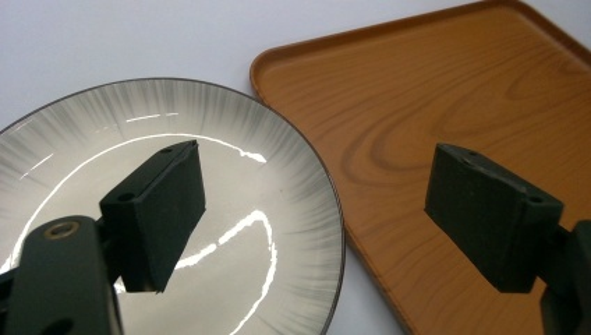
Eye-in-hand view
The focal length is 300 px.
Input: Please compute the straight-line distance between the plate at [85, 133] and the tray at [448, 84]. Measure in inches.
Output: ~11.3 inches
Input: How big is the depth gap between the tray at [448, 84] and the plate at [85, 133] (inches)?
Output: ~4.0 inches
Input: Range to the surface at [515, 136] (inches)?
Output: ~10.1 inches
